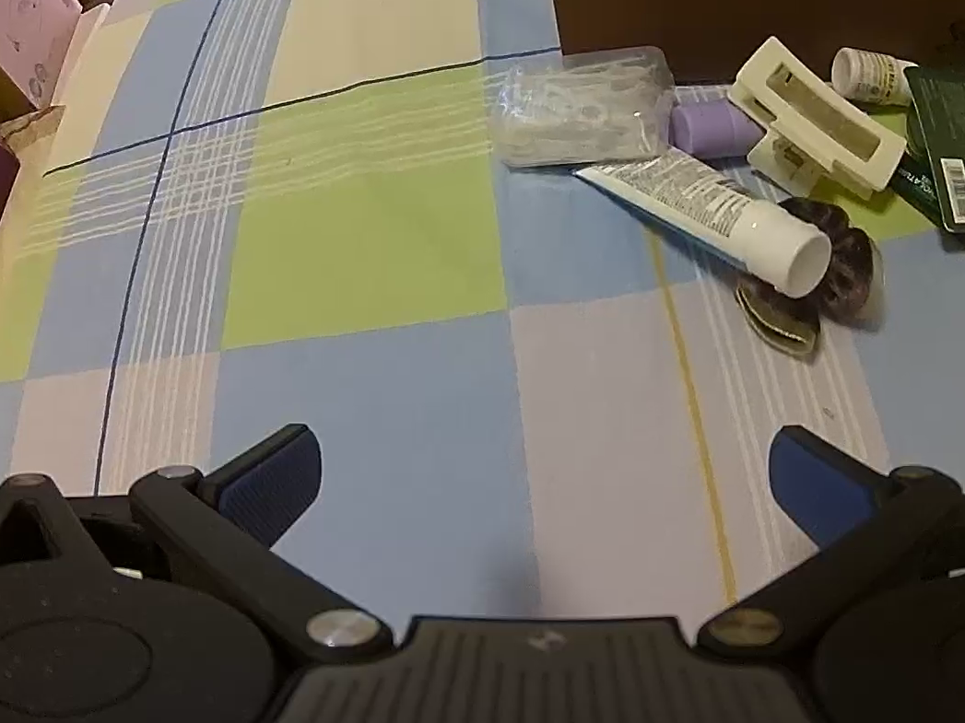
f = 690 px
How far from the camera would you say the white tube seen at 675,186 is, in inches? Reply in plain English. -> Measured from the camera, the white tube seen at 675,186 is 11.3 in away.
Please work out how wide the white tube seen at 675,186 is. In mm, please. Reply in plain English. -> From the image, the width of the white tube seen at 675,186 is estimated at 28 mm.
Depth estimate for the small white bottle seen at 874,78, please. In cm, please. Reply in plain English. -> The small white bottle seen at 874,78 has a depth from the camera of 31.6 cm.
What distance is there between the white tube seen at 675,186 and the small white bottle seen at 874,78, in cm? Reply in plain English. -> distance from the white tube seen at 675,186 to the small white bottle seen at 874,78 is roughly 13.3 cm
